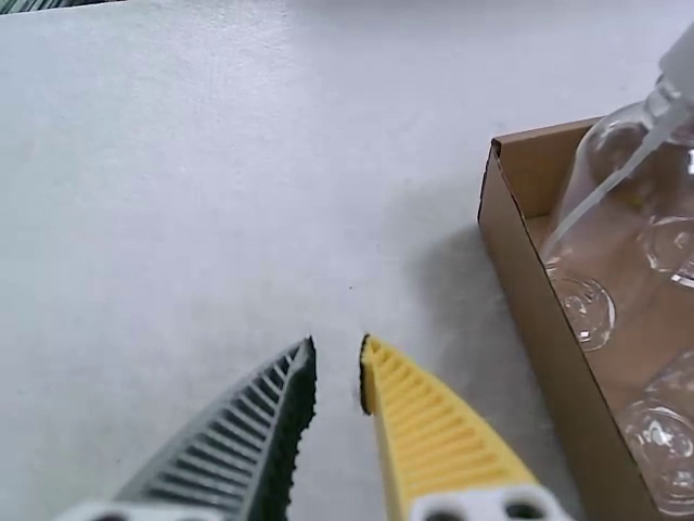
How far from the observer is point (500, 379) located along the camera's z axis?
18.8 cm

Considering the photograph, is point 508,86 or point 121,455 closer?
point 121,455

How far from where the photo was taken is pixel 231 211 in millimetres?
243

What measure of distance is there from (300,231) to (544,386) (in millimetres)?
124

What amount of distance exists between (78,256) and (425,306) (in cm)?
16.6

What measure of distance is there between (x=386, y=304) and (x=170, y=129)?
166mm

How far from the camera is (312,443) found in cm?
18.0

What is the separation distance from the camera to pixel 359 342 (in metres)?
0.200

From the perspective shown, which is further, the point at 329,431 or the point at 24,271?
the point at 24,271

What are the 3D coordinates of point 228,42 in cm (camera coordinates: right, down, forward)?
(-7.7, -14.3, 32.1)

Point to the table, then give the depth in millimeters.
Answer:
(163, 163), 265 millimeters

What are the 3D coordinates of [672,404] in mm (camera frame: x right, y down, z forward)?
(117, 51, 176)

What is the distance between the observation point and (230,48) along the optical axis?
317 millimetres

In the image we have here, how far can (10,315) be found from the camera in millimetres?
220

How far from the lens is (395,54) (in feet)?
0.981

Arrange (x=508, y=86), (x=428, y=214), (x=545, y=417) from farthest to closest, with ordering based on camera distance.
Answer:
(x=508, y=86), (x=428, y=214), (x=545, y=417)

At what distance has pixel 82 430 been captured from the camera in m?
0.190

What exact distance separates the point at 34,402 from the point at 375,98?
0.223m
